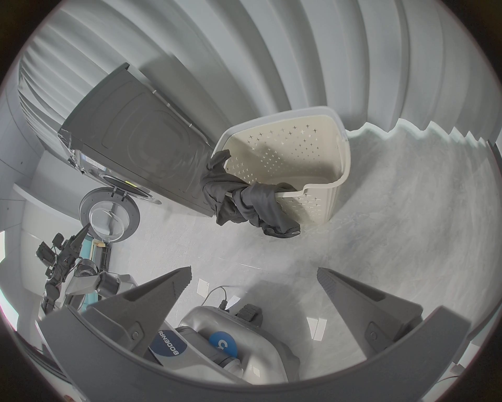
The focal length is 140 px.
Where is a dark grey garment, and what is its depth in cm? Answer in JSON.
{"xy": [253, 203], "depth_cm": 32.7}
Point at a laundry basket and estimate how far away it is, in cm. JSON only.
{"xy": [300, 148], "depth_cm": 46.9}
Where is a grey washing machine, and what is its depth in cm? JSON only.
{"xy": [133, 151], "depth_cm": 40.6}
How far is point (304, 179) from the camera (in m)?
0.63
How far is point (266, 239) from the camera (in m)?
0.61
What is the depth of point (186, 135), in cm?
61.9
